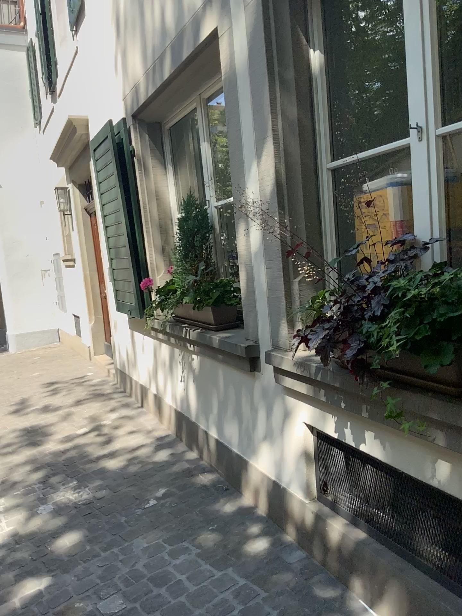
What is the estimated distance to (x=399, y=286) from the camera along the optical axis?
1480 mm

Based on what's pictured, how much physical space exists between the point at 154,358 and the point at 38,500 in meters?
1.41

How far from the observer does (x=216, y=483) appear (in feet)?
9.85

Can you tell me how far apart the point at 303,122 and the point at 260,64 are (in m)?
0.30

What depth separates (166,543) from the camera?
8.06 ft

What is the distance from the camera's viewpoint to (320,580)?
2072mm

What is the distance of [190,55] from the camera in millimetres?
2781

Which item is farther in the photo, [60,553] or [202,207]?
[202,207]

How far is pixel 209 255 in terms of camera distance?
3.23 metres

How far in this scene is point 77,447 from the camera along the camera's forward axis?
383 cm

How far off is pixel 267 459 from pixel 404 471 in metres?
0.99

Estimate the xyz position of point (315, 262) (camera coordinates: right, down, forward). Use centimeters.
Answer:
(32, -17, 196)

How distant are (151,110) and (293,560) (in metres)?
2.94

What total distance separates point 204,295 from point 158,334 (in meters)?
0.78

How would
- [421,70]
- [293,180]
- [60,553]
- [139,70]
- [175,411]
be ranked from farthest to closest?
[175,411] → [139,70] → [60,553] → [293,180] → [421,70]

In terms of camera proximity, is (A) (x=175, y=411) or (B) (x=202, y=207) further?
(A) (x=175, y=411)

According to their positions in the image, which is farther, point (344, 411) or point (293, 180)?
point (293, 180)

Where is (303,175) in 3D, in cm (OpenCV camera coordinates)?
(30, -55, 214)

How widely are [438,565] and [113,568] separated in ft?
4.64

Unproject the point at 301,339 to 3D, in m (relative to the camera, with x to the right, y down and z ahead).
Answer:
(0.22, 0.11, 1.67)

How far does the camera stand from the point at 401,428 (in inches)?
63.9

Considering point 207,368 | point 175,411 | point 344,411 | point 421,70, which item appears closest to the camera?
point 421,70

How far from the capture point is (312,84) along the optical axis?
6.90 feet
